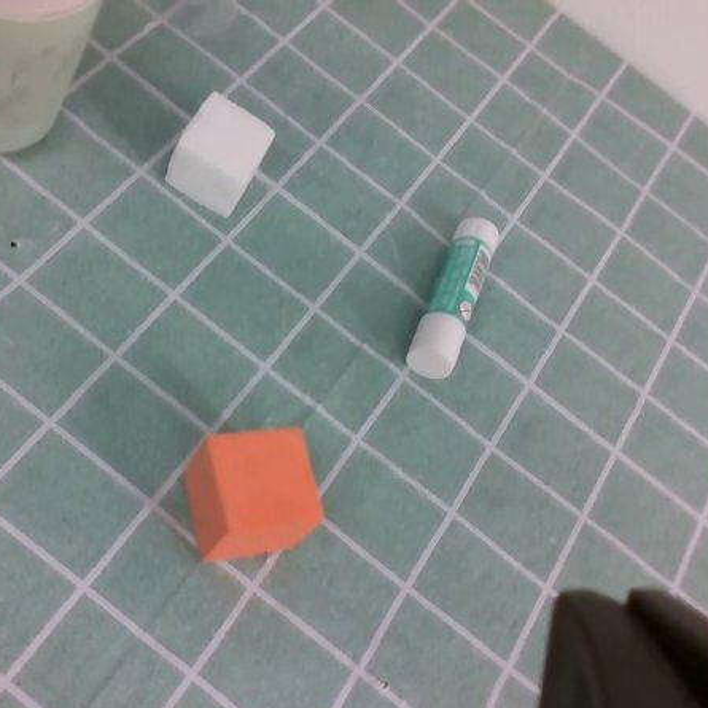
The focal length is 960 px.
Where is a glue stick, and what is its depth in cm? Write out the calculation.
Location: (438, 341)
Endpoints: (433, 290), (475, 305)
Apparent size = √((475 − 433)² + (305 − 290)²) = 45 px
Real size ≈ 2.0 cm
Depth = focal length × real size / apparent size = 960 × 2.0 / 45 = 42.7 cm
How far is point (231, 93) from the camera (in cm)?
46.6
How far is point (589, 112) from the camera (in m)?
0.54
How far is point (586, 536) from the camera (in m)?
0.42
